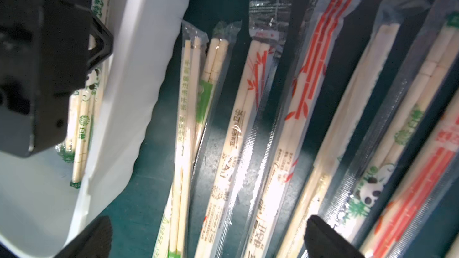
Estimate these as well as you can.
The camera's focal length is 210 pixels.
To line the gripper up with the white plastic tray seen at (17, 195), it needs to move 144mm to the left.
The approach depth from the fingertips to the white plastic tray seen at (17, 195) is about 55mm.
